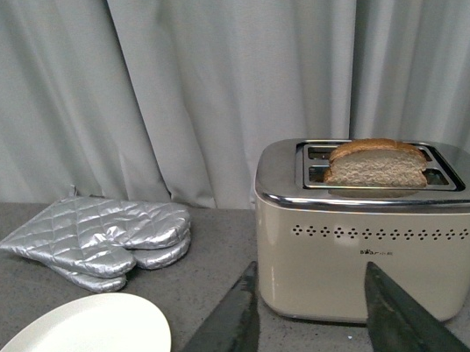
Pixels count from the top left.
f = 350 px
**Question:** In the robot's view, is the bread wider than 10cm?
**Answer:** no

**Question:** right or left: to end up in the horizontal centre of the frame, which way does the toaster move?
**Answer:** left

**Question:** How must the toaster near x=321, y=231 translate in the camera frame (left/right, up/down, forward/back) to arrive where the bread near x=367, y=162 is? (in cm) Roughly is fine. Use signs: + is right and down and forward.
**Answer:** +4, -7, -1

